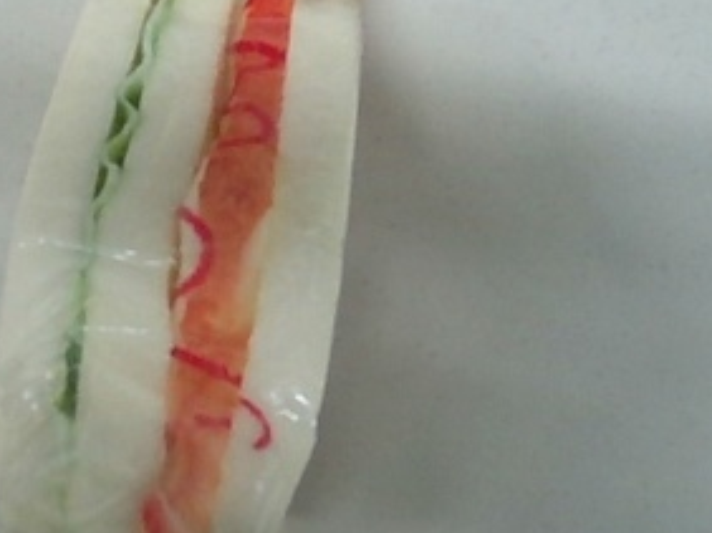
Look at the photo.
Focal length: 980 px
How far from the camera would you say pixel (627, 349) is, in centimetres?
22.3 cm.
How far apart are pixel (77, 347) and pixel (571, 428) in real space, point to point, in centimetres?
13.5 cm.
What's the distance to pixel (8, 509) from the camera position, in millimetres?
121 mm.
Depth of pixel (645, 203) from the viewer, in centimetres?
21.2 cm.
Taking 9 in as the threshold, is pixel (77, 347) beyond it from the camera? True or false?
False.
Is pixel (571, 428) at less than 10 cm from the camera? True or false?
False.
